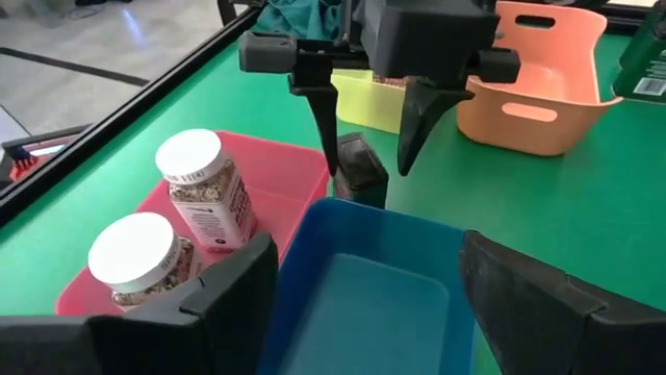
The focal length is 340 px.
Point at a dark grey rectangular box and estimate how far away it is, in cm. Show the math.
Position in the image: (360, 171)
Opposite edges: (338, 167), (386, 172)
Size in the image = √((386 − 338)² + (172 − 167)²) = 48 px
Physical size ≈ 3.6 cm
Distance = focal length × physical size / size in the image = 340 × 3.6 / 48 = 25.5 cm
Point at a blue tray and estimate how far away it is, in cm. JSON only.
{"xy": [363, 302], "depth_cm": 26.9}
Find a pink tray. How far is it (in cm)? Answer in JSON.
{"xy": [281, 182], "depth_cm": 32.6}
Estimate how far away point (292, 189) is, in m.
0.326
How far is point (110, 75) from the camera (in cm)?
209.2
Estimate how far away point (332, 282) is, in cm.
27.9
